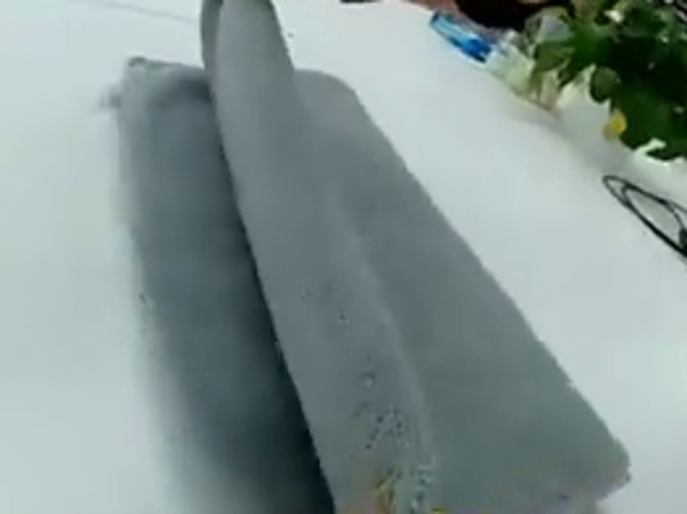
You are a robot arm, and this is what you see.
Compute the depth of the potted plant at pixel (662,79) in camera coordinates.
68.1 centimeters
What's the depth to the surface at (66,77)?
30.4 centimeters
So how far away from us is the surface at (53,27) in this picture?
34.8 centimeters
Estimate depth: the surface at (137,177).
26.1 centimeters
